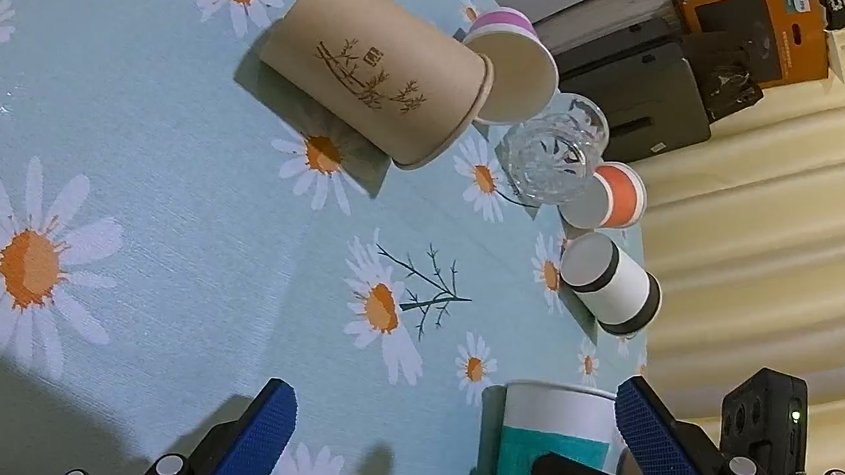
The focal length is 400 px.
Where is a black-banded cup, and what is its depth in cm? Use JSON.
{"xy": [613, 285], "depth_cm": 32.1}
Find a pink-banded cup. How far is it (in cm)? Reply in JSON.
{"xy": [516, 64], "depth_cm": 23.6}
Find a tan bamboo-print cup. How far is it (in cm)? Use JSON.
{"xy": [379, 71], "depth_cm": 14.0}
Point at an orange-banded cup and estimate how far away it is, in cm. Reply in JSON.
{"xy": [613, 197], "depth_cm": 35.3}
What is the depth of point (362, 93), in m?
0.145
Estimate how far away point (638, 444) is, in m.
0.093
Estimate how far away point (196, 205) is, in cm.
12.0
